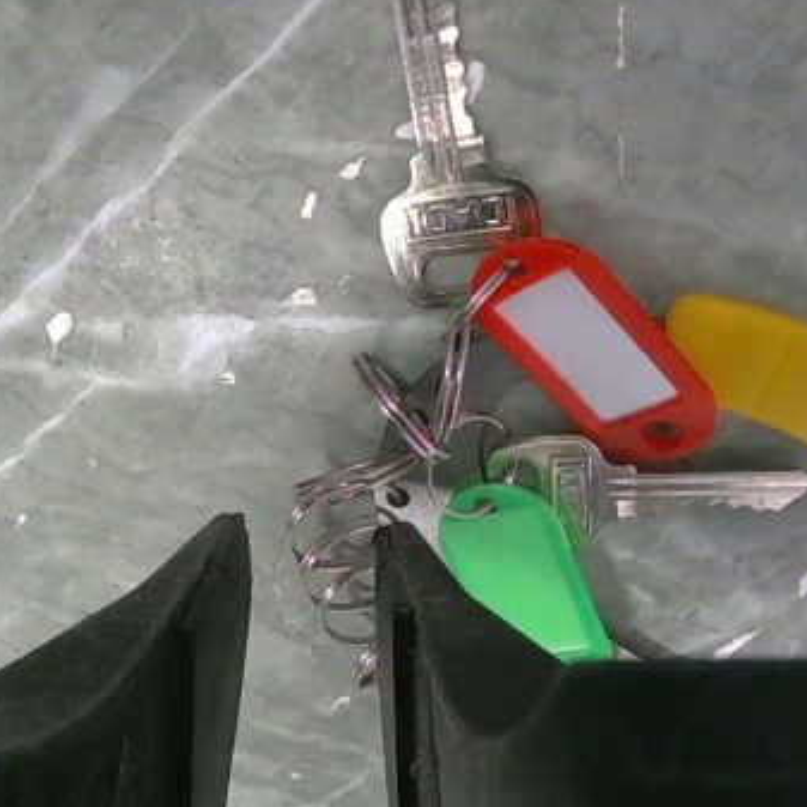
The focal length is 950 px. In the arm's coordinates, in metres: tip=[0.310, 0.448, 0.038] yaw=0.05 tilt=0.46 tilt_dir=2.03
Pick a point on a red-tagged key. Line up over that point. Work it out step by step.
Red-tagged key: pixel (561, 314)
Where the gripper would land: (358, 455)
Error right in the image: about 0.034 m
Error up in the image: about 0.032 m
Image right, in the arm's axes = (cos(yaw), sin(yaw)) = (cos(0.05), sin(0.05)) = (0.999, 0.050)
Image up, in the arm's axes = (-sin(yaw), cos(yaw)) = (-0.050, 0.999)
Move = error right * image right + error up * image up = 0.034 * (0.999, 0.050) + 0.032 * (-0.050, 0.999) = (0.032, 0.034) m
Goal = tip + move = (0.310, 0.448) + (0.032, 0.034) = (0.342, 0.482) m
Length of the move = sqrt(0.032^2 + 0.034^2) = 0.047 m
Lined up before moving (within 0.02 m)? 0.047 >= 0.02, so no
